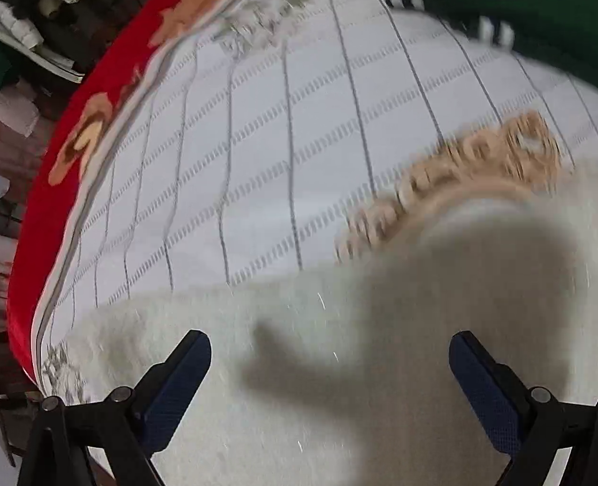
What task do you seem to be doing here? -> Handling a garment
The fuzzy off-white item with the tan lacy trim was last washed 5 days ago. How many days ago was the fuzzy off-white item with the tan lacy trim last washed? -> It was last washed 5 days ago.
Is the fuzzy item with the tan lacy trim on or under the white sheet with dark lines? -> On
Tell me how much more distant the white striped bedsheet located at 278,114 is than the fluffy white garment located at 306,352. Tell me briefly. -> The white striped bedsheet located at 278,114 sits 0.047 m further back.
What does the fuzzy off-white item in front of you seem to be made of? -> Soft, fluffy fabric
